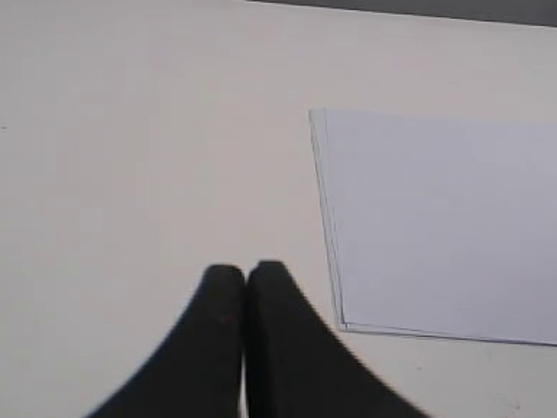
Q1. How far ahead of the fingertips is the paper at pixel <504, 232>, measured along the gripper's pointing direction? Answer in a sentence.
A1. Moving straight along its axis, the tool tip reaches the level of the paper at pixel <504, 232> after 277 mm.

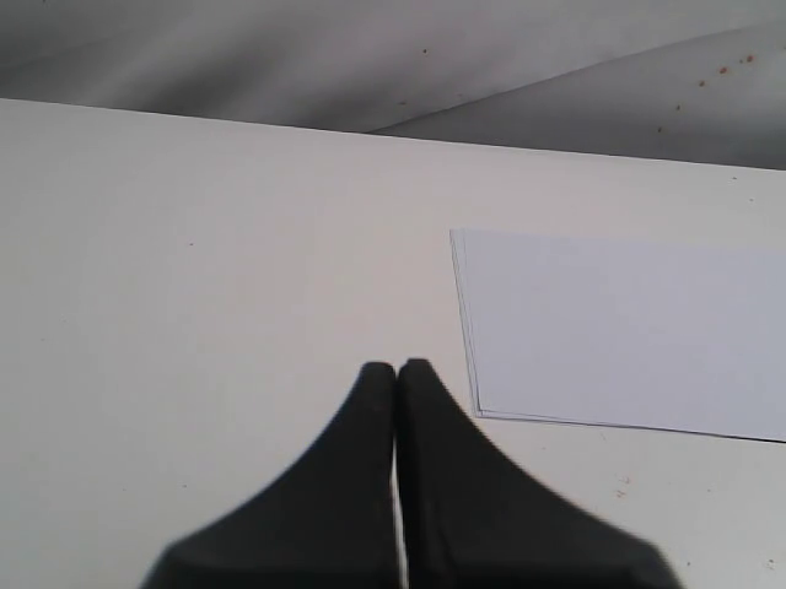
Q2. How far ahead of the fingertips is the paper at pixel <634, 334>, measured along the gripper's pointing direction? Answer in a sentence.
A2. Moving straight along its axis, the tool tip reaches the level of the paper at pixel <634, 334> after 278 mm.

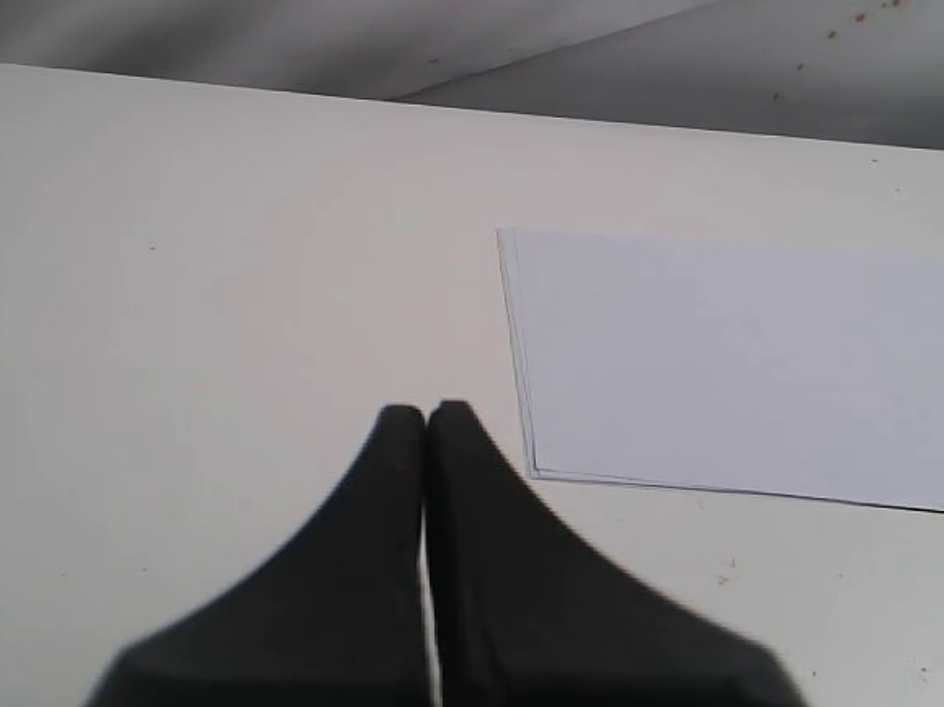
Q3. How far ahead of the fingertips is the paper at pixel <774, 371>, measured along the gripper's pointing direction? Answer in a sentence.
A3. Moving straight along its axis, the tool tip reaches the level of the paper at pixel <774, 371> after 277 mm.

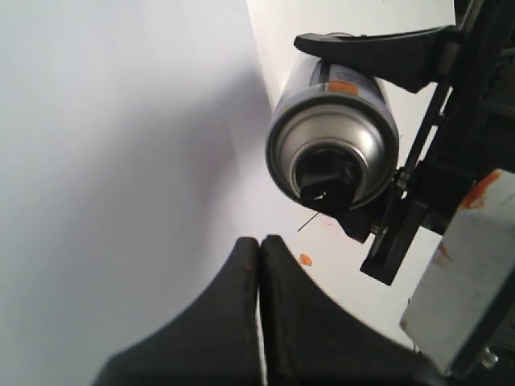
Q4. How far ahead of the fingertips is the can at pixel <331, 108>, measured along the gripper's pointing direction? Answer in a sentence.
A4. Moving straight along its axis, the tool tip reaches the level of the can at pixel <331, 108> after 58 mm.

